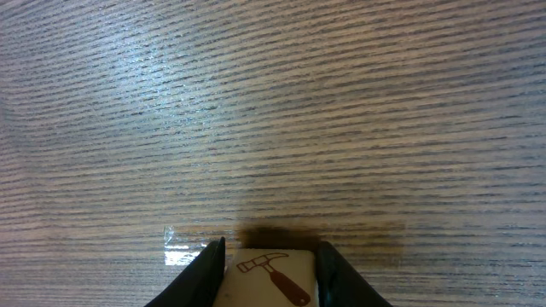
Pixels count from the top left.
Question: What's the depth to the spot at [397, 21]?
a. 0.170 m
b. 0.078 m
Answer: b.

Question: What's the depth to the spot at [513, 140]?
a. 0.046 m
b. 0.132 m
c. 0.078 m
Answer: c.

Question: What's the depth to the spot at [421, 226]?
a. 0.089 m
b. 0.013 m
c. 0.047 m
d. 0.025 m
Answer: a.

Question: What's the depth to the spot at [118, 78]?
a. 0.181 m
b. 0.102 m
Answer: b.

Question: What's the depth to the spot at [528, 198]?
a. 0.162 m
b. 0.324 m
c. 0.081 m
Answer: c.

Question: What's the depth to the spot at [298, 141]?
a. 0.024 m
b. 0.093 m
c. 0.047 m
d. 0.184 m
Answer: b.

